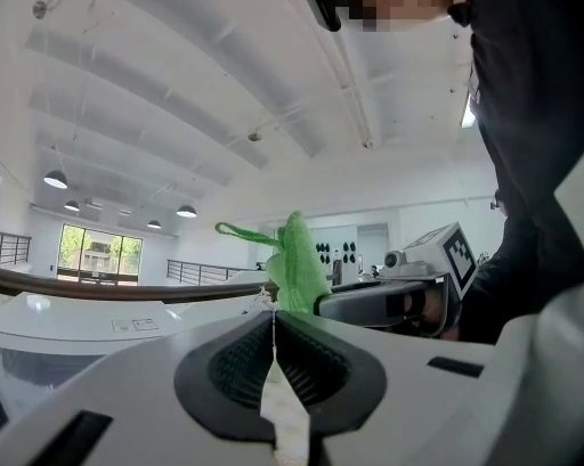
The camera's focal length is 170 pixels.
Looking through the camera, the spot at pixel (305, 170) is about 375.9cm away.
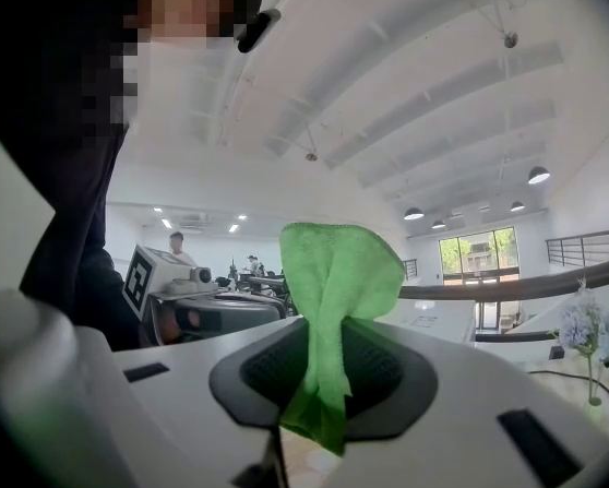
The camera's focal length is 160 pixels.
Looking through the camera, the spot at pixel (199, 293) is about 17.9cm away.
